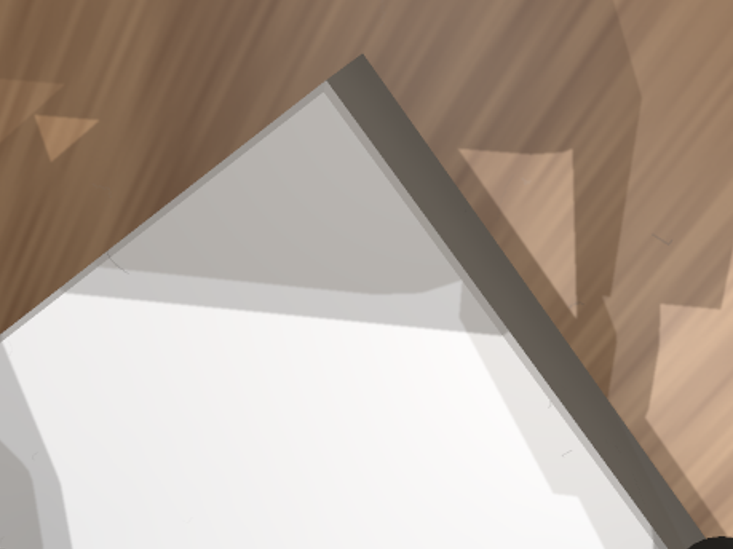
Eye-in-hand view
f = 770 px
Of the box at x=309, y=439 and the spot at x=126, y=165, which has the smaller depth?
box at x=309, y=439
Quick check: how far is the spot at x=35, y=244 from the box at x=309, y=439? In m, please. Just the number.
0.064
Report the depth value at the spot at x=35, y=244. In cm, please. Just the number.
13.1
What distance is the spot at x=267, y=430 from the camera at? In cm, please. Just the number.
9.9
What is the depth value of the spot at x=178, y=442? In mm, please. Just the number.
101
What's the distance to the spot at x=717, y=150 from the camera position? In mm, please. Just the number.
112
